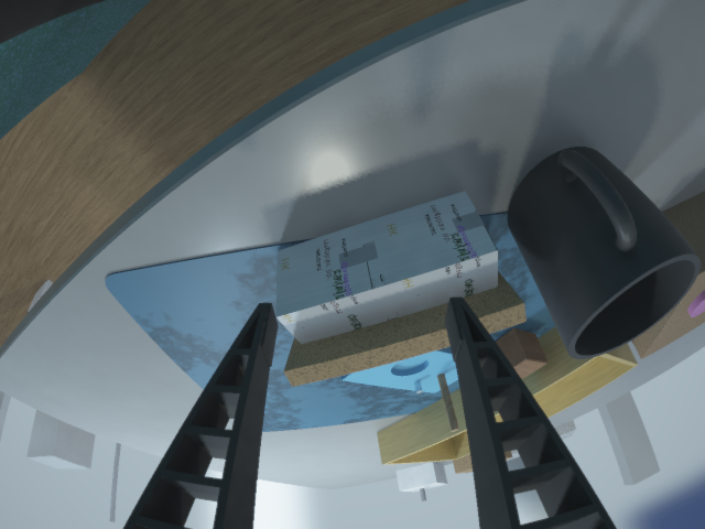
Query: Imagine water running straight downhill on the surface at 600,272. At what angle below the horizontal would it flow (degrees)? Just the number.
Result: 89
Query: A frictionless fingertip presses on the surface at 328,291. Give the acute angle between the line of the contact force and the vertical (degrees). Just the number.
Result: 90
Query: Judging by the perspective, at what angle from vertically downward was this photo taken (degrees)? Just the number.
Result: 48
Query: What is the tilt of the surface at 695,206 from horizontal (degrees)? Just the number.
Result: 90
